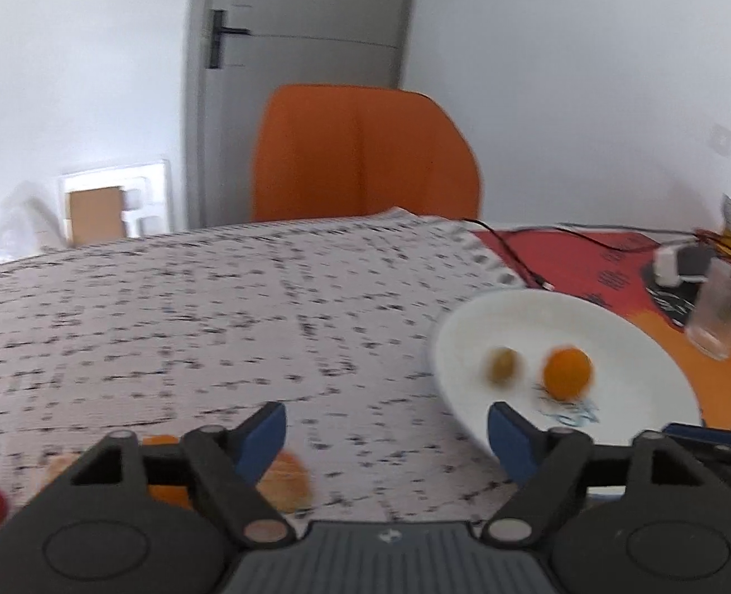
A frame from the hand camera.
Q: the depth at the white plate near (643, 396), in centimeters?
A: 26.3 centimeters
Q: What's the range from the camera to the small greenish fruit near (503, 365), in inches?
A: 10.6 inches
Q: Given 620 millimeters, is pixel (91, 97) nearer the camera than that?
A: no
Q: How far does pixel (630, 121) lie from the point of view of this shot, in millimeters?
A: 708 millimeters
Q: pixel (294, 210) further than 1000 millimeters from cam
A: no
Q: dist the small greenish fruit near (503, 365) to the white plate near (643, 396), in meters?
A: 0.126 meters
